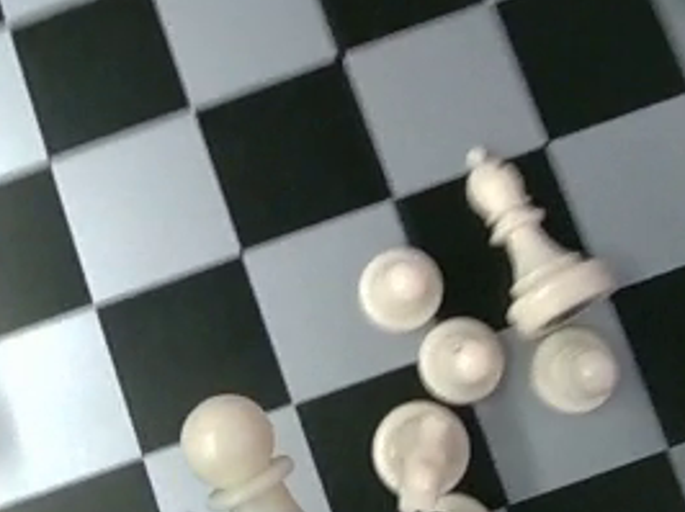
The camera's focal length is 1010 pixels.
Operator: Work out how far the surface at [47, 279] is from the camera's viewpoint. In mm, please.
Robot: The surface at [47, 279] is at a depth of 203 mm.
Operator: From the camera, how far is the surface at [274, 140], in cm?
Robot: The surface at [274, 140] is at a depth of 20.5 cm.
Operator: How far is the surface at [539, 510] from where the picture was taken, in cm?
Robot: The estimated depth of the surface at [539, 510] from the camera is 19.5 cm.
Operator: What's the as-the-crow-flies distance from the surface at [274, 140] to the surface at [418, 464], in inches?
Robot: The distance of the surface at [274, 140] from the surface at [418, 464] is about 2.8 in.
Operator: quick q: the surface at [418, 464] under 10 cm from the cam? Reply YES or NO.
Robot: NO
